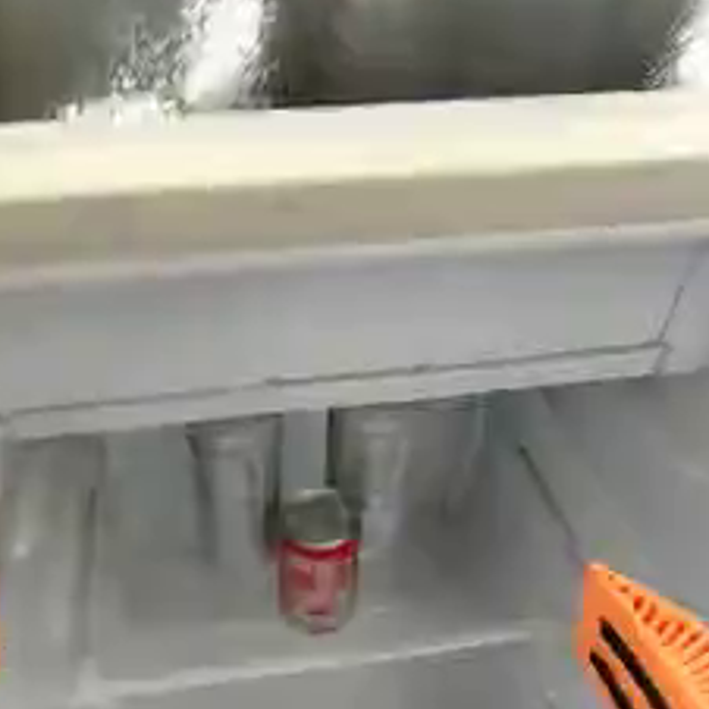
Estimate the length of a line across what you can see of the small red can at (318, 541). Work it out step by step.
True size ≈ 9.9 cm
Edges: (318, 490), (318, 632)
Size in the image = 632 - 490 = 142 px
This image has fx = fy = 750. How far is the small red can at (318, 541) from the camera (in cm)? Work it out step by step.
Distance from the camera = focal length × true size / size in the image = 750 × 9.9 / 142 = 52.3 cm
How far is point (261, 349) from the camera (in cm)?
34.0
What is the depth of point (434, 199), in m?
0.199
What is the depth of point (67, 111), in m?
0.224
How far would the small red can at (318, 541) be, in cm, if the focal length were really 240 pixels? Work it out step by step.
Distance from the camera = focal length × true size / size in the image = 240 × 9.9 / 142 = 16.7 cm
